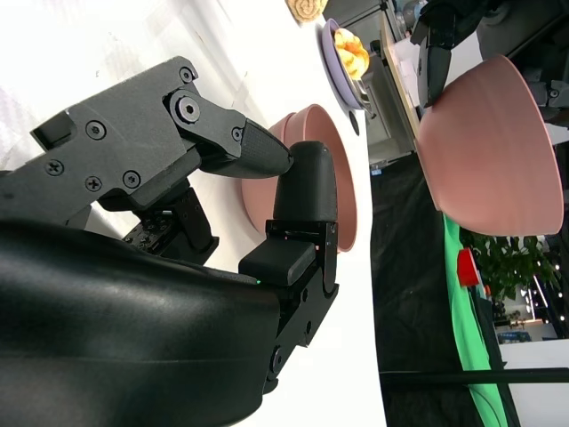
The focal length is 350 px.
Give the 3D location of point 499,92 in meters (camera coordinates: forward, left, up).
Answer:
(0.203, -0.124, 0.072)

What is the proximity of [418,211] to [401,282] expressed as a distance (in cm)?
20.9

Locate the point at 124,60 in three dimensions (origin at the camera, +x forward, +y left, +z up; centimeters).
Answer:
(22.3, 10.5, 10.0)

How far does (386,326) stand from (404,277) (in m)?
0.126

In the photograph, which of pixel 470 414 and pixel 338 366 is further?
pixel 470 414

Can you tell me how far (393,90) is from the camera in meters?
1.657

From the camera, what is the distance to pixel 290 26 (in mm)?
540

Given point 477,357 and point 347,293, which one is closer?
point 347,293

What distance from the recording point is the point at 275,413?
0.864ft

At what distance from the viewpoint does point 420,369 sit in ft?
2.573

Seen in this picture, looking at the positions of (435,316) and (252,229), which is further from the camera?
(435,316)

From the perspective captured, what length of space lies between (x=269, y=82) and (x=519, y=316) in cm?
446.8

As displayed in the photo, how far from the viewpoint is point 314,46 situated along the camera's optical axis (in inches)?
24.40

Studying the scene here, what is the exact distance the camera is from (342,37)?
0.671 metres

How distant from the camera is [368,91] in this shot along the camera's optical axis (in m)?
1.672

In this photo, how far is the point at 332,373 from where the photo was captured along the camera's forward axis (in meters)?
0.374

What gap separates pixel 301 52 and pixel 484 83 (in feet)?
1.294

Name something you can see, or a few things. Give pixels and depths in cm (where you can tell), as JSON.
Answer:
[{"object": "raised bowl", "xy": [489, 142], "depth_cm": 20.9}, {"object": "resting bowl", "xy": [341, 196]}]
